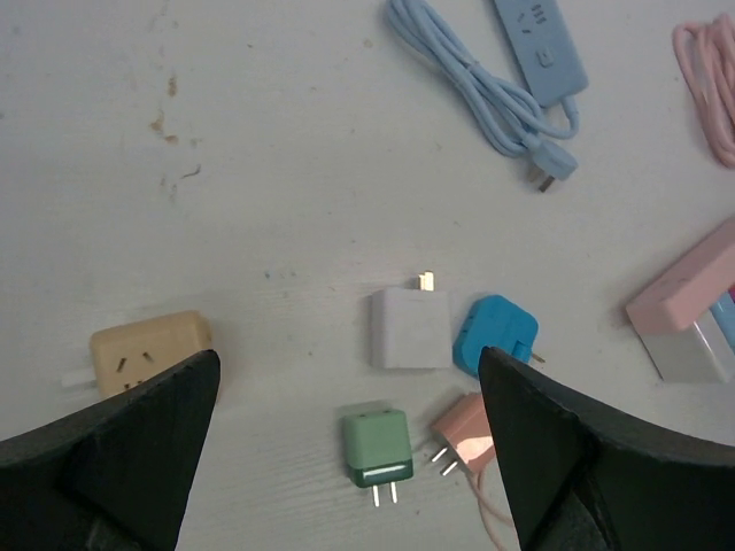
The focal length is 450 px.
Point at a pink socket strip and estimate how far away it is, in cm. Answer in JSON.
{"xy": [705, 60], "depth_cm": 49.0}
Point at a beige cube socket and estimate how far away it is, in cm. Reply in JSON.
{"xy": [131, 352], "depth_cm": 23.6}
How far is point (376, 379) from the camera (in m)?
0.33
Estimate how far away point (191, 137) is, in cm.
32.0
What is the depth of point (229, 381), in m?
0.30
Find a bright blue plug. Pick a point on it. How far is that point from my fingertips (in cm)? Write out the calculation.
Where the fingertips would meet: pixel (350, 353), depth ≈ 14.8 cm
Bright blue plug: pixel (496, 321), depth ≈ 34.6 cm
Forward = object depth − fingertip depth = 34.6 − 14.8 = 19.8 cm
Right of the fingertips ≈ 10.2 cm
Down from the fingertips ≈ 0.9 cm
Straight-line distance = √(forward² + right² + down²) = √(19.8² + 10.2² + 0.9²) = 22.3 cm
